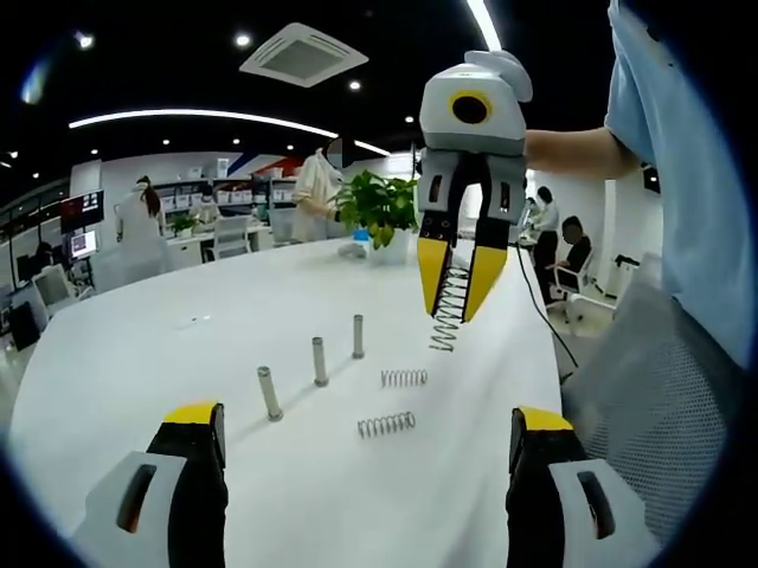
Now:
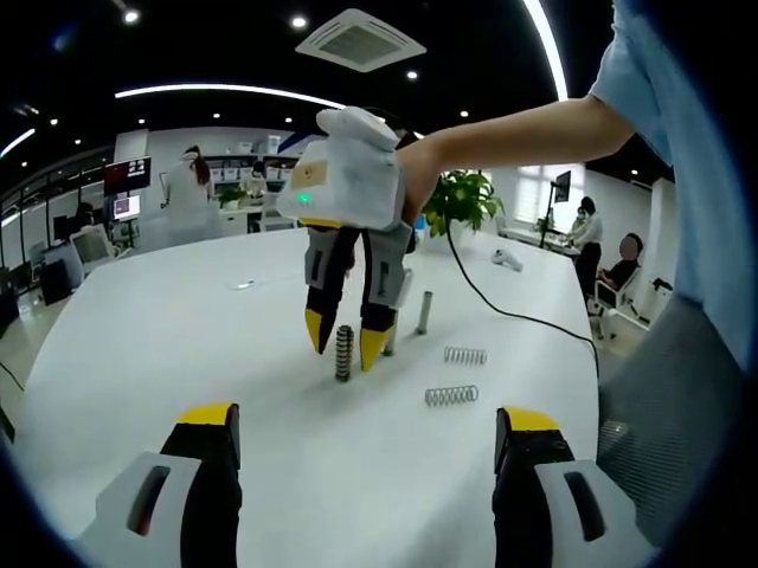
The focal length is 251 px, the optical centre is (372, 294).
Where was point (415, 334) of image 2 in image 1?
[352, 358]
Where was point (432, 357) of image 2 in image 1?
[370, 382]
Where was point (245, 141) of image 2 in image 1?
[195, 166]
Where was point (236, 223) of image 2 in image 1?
[189, 252]
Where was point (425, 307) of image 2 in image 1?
[358, 330]
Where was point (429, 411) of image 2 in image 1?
[365, 441]
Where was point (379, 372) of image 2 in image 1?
[313, 404]
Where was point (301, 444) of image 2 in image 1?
[239, 484]
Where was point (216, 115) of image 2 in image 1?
[165, 141]
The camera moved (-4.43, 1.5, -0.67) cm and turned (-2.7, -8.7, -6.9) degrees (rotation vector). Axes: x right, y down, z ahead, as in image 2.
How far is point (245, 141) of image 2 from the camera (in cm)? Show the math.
Match in image 1: (195, 166)
Lens distortion: too large to triangulate
Estimated depth ≈ 431.5 cm
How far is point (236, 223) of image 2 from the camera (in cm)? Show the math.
Match in image 1: (189, 252)
Lens distortion: too large to triangulate
Estimated depth ≈ 246.2 cm
